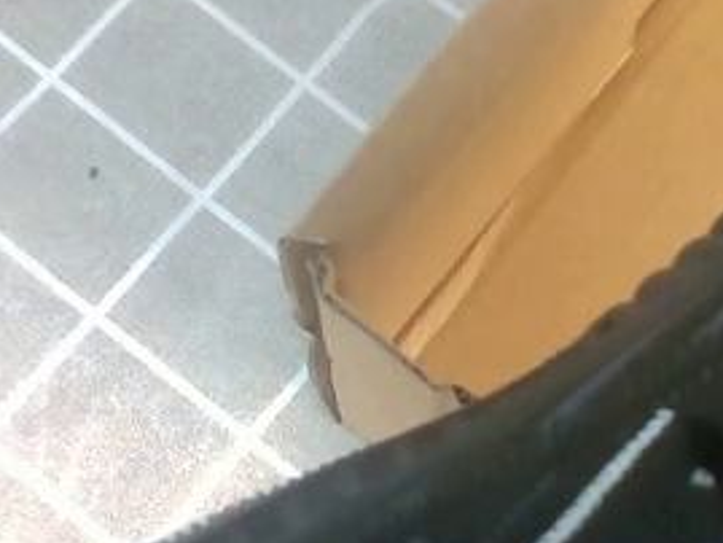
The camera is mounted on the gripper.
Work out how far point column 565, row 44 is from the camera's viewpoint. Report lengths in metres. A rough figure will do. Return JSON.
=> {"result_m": 0.32}
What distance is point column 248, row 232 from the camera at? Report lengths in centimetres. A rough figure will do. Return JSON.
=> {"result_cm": 41}
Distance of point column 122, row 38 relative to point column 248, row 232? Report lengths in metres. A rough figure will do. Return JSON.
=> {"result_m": 0.06}
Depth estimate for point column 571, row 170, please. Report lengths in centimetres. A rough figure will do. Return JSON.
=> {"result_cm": 41}
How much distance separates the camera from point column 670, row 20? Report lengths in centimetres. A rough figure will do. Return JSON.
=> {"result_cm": 42}
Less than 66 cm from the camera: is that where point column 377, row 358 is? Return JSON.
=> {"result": true}
